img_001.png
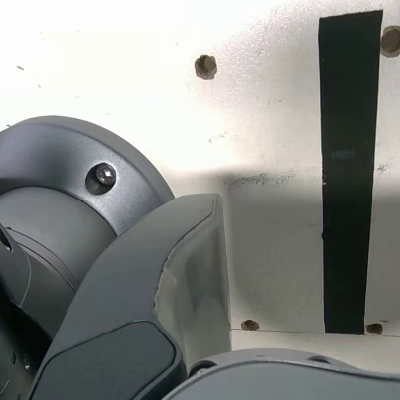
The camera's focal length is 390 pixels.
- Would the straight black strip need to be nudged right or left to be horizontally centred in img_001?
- left
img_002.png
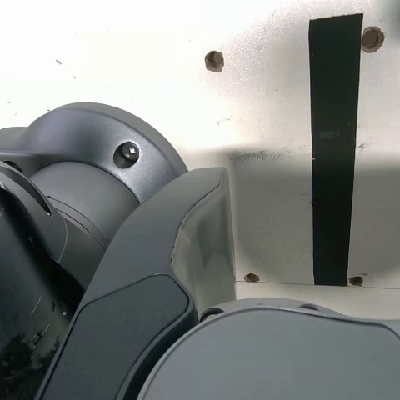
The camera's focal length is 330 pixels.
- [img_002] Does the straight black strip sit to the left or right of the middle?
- right
